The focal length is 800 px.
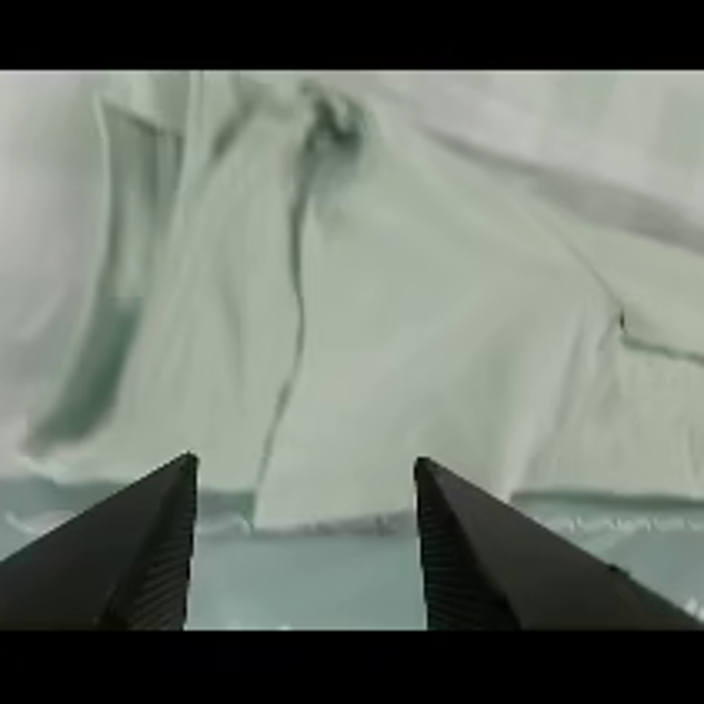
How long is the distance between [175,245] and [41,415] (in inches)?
3.22

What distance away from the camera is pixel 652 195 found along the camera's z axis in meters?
0.438

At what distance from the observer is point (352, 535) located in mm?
379

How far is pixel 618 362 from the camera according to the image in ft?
1.481

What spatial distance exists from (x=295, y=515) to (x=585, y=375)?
7.17 inches

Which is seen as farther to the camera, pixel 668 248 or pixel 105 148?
pixel 668 248

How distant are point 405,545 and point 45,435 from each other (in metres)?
0.185

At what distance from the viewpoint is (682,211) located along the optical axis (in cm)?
45.3

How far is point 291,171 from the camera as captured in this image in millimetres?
329

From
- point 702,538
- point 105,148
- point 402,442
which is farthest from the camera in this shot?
point 702,538

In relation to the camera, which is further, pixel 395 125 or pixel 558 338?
pixel 558 338

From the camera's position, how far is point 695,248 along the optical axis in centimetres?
46.5

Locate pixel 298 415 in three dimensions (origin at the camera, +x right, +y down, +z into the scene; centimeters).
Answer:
(-2.3, 2.8, 35.2)

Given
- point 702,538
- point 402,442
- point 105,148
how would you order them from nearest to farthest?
point 105,148, point 402,442, point 702,538

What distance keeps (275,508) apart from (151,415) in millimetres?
74

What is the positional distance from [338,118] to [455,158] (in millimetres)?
63

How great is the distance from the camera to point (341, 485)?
37.1 centimetres

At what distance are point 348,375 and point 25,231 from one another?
5.90 inches

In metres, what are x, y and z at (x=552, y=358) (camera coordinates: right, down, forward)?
(0.105, 0.004, 0.425)

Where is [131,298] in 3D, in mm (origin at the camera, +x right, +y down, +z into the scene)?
(-84, -20, 305)

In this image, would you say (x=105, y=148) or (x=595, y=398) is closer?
(x=105, y=148)

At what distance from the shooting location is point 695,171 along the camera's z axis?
0.452m

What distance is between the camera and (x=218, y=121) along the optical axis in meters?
0.309
